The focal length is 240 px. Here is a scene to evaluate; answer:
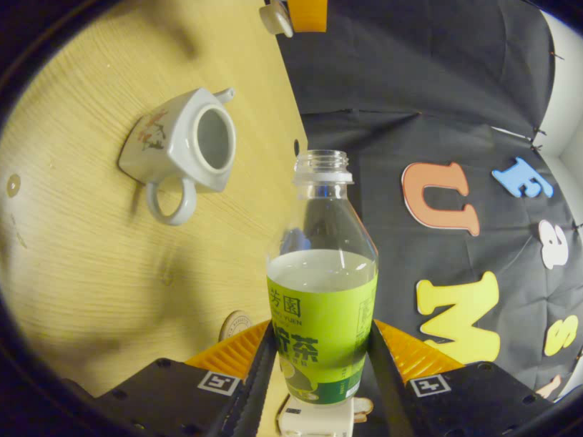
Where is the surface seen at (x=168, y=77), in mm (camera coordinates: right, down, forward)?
(-115, -138, 142)

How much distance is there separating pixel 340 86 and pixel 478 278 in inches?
37.47

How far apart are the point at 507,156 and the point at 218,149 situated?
1.314 meters

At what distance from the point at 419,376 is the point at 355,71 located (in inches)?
39.69

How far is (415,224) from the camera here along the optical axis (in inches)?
25.38

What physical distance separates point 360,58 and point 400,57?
189 millimetres

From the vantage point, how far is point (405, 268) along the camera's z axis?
1.918 ft

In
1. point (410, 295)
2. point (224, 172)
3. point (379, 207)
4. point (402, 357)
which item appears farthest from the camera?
point (379, 207)

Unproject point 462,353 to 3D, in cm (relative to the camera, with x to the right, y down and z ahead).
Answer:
(48.4, 46.3, 42.0)

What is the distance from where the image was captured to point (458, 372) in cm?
5.2

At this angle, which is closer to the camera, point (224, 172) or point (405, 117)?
point (224, 172)

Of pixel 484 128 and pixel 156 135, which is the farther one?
pixel 484 128

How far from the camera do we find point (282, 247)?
11.1cm

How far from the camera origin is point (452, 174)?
2.359ft

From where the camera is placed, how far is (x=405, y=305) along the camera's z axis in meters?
0.536

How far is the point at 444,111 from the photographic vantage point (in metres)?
0.793

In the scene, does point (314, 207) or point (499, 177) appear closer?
point (314, 207)

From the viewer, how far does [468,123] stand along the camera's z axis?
32.29 inches

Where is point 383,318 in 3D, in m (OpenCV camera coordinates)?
(0.239, 0.310, 0.530)

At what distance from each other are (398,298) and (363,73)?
93.5 cm

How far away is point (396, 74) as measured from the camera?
0.693 metres

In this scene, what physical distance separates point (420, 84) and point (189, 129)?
101.7 cm

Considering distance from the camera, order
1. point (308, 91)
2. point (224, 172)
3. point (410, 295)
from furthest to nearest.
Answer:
1. point (308, 91)
2. point (410, 295)
3. point (224, 172)
